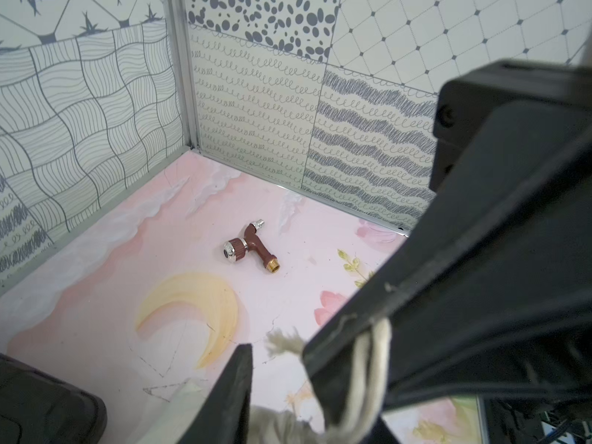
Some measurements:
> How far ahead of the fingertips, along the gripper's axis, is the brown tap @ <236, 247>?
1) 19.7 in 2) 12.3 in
2) 12.3 in
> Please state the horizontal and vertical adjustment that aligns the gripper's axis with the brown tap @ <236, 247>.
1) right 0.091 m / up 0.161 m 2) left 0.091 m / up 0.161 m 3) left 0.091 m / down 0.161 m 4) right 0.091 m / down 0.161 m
3) left 0.091 m / down 0.161 m
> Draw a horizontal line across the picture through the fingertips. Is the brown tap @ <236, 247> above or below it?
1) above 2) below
1) above
